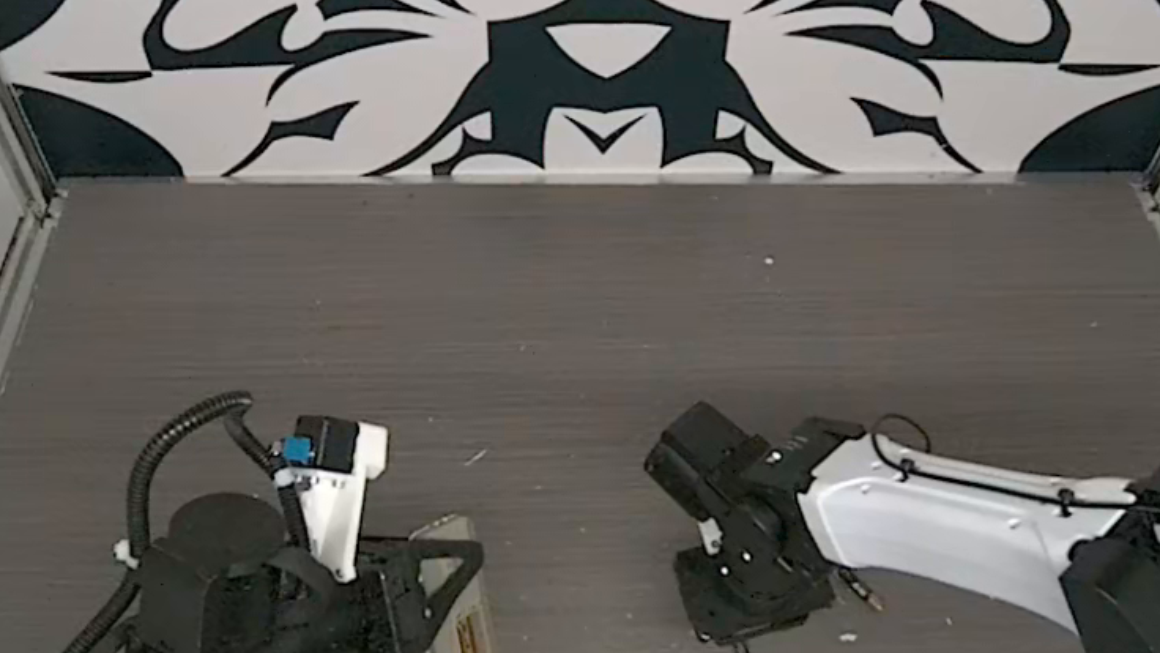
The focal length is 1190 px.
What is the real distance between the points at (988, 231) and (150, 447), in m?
0.95
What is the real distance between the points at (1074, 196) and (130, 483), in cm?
102.5
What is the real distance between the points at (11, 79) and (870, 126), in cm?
85.8
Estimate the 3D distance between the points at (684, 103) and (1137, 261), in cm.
48.3
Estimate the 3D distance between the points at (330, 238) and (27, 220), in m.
0.33
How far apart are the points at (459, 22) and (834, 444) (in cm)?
61.0
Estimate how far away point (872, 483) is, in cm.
63.7
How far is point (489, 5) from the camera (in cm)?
111.4
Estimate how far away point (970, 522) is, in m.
0.58
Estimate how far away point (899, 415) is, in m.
0.72
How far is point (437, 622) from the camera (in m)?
0.71
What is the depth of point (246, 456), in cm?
66.4
